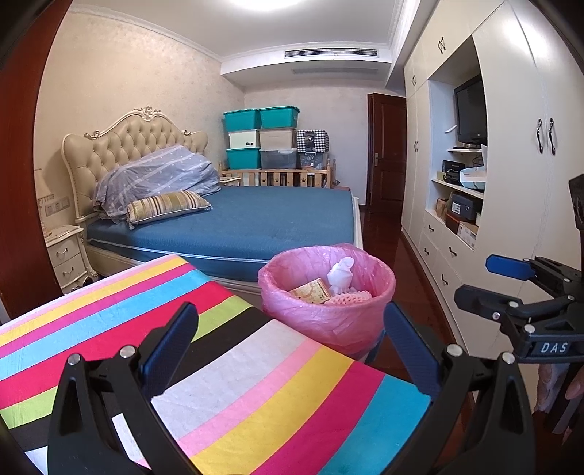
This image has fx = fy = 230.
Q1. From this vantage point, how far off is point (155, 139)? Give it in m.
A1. 1.91

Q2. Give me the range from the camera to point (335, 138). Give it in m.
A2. 3.68

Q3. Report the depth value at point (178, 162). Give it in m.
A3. 1.77

